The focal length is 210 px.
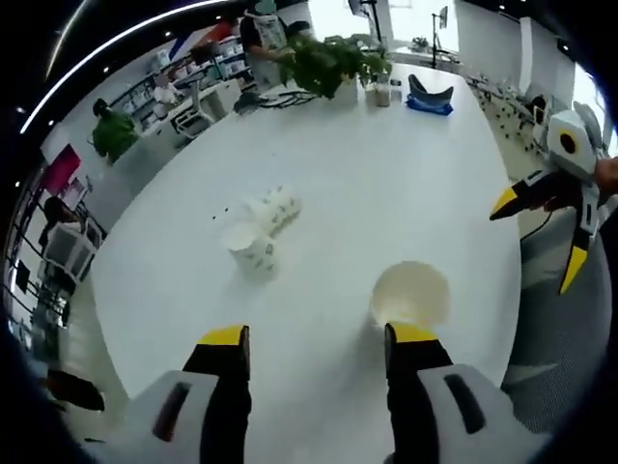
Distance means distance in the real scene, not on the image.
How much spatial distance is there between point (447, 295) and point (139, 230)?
75.7 cm

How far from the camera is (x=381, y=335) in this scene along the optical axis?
0.229m

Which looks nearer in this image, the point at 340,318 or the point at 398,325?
the point at 398,325

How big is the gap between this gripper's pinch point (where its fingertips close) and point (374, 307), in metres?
0.068

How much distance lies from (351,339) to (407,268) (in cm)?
12.7

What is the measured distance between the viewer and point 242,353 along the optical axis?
0.259ft

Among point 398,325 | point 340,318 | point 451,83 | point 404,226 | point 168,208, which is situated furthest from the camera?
point 451,83

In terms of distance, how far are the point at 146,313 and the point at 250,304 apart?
27.2 cm

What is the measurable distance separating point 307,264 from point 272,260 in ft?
0.178

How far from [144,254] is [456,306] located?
0.681 m

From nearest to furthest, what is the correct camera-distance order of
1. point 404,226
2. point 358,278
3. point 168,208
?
point 358,278 → point 404,226 → point 168,208

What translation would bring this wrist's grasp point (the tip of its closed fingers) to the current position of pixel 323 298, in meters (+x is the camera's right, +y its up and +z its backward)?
(0.017, -0.042, -0.151)

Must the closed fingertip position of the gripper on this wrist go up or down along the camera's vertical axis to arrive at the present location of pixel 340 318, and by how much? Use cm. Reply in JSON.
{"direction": "down", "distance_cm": 6.5}

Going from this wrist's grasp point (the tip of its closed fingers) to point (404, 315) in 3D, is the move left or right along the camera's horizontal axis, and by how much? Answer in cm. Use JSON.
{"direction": "right", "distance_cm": 8.4}

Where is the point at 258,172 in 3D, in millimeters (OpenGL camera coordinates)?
(-138, 147, -481)

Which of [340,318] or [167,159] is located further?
[167,159]

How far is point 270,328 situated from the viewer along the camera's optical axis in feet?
0.859

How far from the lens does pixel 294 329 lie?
25.6cm

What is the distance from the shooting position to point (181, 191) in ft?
1.732

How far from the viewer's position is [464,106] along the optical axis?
574 mm

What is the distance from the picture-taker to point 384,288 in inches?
6.79

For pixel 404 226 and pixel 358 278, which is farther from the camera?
pixel 404 226

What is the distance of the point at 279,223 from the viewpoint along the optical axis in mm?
346

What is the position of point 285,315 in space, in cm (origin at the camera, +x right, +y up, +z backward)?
(-4.0, -11.8, -27.0)

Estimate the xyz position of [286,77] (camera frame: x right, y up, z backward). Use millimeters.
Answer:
(-89, 496, -519)

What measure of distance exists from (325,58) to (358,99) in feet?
0.908

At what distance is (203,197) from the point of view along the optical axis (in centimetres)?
47.6
